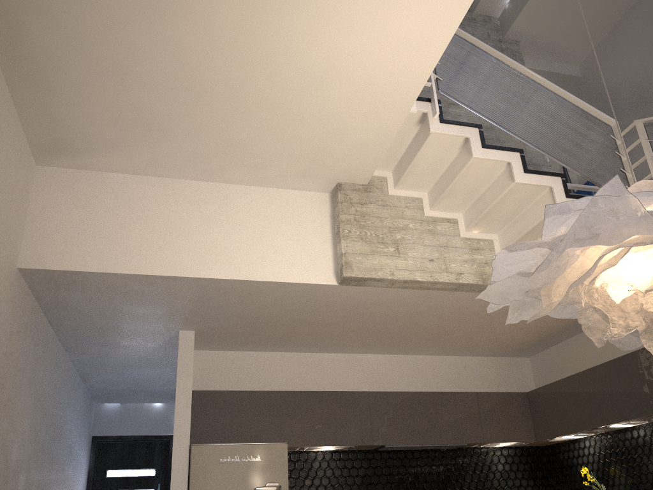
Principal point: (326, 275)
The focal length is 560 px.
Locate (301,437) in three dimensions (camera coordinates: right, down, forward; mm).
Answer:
(-238, 1525, 5343)

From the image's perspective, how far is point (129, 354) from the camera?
579 centimetres

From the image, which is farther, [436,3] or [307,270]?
[307,270]

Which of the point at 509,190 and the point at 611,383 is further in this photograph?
the point at 611,383

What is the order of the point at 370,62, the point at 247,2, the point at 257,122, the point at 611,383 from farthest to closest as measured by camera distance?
the point at 611,383
the point at 257,122
the point at 370,62
the point at 247,2

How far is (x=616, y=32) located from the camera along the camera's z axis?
222 inches

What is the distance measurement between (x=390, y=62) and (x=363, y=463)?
3.96 metres

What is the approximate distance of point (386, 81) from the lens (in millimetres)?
3514

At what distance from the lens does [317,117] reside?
149 inches

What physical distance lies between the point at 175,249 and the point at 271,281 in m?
0.74

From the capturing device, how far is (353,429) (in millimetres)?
5499

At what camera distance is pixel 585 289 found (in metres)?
2.00

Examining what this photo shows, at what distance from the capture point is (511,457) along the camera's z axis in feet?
20.2

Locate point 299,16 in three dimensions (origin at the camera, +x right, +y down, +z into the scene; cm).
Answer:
(-15, -139, 303)

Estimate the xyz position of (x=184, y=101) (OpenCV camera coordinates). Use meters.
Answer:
(-0.90, -1.11, 3.59)

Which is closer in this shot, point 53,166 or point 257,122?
point 257,122

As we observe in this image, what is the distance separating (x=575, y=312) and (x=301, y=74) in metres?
2.13

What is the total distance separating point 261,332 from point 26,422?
80.6 inches

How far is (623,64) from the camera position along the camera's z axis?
18.1ft

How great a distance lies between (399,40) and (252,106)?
1.03 meters

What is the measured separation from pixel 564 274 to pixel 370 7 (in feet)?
6.22

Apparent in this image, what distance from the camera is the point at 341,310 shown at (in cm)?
489

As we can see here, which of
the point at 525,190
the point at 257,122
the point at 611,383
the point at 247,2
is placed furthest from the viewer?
the point at 611,383
